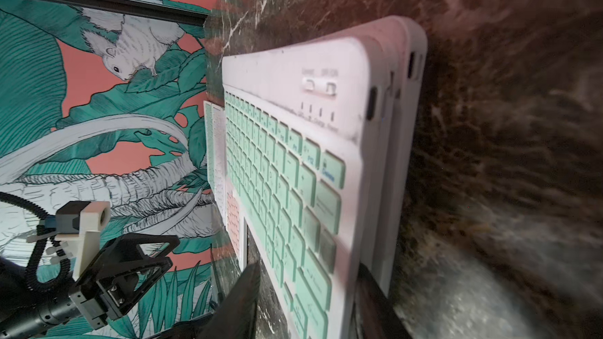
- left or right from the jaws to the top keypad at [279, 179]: Left
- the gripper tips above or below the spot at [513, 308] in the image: Above
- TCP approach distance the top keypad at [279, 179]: 55 millimeters
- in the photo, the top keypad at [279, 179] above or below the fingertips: Above
